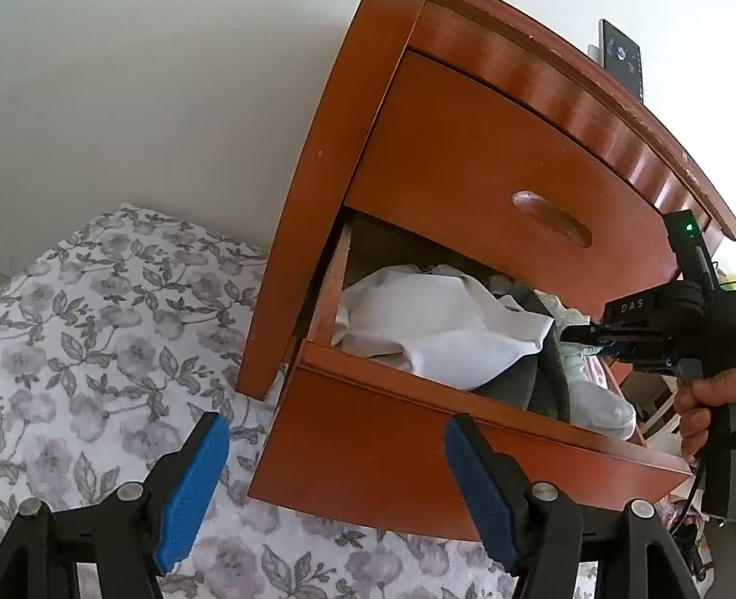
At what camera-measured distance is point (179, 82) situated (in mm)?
561

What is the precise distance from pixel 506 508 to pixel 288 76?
27.25 inches

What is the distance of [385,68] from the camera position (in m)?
0.248

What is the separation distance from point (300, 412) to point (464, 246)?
22.8 centimetres

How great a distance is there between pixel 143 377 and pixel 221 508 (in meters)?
0.192

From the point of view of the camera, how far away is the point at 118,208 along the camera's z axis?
0.649m

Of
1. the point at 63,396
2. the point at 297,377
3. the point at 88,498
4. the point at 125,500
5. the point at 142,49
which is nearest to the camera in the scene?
the point at 125,500

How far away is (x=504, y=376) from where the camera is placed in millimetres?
261

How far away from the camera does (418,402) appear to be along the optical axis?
0.165 m

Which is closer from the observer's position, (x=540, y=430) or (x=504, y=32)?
(x=540, y=430)

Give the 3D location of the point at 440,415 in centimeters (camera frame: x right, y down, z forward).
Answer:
(3.5, 5.5, 16.9)

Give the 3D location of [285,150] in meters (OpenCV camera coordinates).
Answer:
(-0.150, -0.282, 0.642)

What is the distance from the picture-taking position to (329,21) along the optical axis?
1.681 ft

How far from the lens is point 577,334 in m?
0.274

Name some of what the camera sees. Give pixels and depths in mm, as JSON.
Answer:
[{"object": "floral bedspread", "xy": [65, 360], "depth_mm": 345}, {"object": "wooden nightstand", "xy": [456, 148], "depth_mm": 286}]

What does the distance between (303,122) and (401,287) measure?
18.68 inches

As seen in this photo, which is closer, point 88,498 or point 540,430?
point 540,430

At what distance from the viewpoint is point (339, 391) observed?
16.3cm
